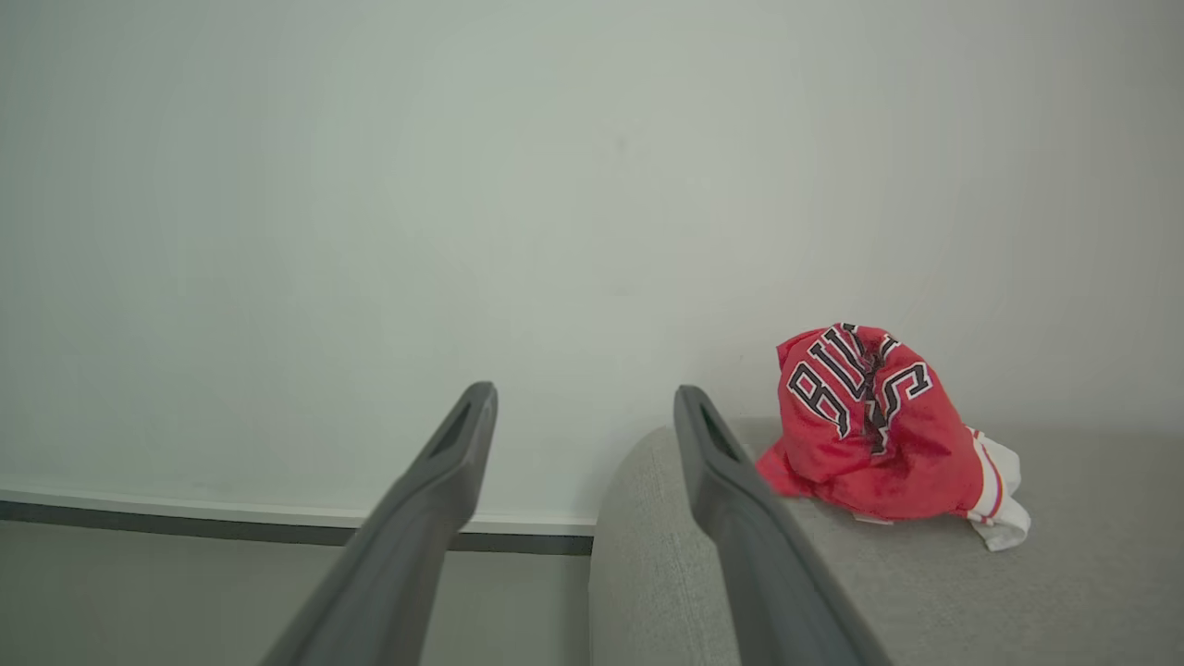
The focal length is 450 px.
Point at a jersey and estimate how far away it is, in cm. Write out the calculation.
Position in the image: (869, 425)
Edges: (883, 524), (922, 358)
Apparent span = √((922 - 883)² + (524 - 358)²) = 171 px
Actual span ≈ 12.1 cm
Distance = focal length × actual span / apparent span = 450 × 12.1 / 171 = 31.8 cm
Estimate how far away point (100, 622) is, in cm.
53.6
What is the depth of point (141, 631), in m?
0.536
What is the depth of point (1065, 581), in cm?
26.0
